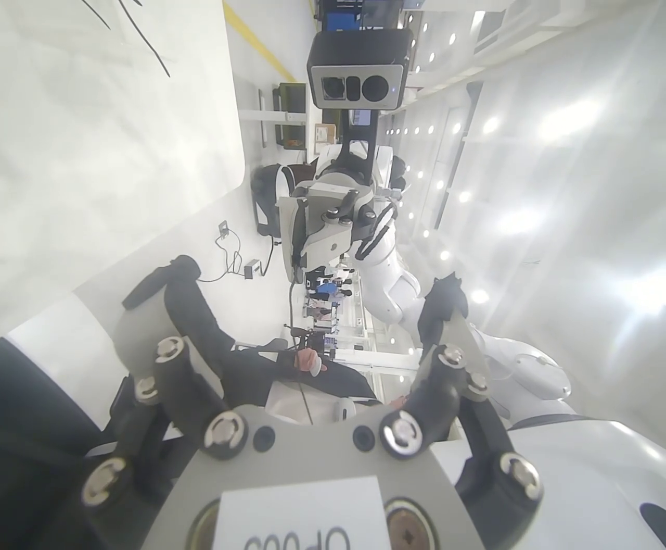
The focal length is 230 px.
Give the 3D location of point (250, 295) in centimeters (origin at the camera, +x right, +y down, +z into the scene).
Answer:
(-73.7, 22.7, 242.3)

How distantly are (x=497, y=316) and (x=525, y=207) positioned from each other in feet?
7.031

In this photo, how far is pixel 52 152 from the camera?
0.542 ft

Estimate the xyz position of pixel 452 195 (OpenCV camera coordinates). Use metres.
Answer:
(3.111, -1.828, 5.461)

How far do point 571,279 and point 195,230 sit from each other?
5365mm

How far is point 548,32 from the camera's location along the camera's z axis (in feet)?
12.140

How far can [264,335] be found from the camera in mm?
3085

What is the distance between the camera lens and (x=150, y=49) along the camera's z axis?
0.239 metres

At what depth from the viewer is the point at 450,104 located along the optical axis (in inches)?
212.34

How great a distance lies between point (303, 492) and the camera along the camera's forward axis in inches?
2.04

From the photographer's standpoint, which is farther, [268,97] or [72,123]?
[268,97]

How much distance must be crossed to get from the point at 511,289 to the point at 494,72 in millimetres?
4246

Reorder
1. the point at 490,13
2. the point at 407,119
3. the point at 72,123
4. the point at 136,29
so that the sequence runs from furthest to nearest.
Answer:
the point at 407,119
the point at 490,13
the point at 136,29
the point at 72,123

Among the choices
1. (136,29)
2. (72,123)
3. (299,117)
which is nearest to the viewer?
(72,123)

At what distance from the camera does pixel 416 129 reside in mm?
6177

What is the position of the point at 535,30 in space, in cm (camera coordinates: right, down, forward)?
(343.6, -386.1, 369.6)

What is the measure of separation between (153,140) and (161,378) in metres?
0.282

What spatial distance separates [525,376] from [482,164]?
589.0cm

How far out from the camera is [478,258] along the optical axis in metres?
4.989

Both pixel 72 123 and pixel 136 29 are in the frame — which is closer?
pixel 72 123

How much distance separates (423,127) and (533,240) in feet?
12.741

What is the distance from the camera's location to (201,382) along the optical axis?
0.077 meters

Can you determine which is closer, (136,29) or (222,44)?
(136,29)
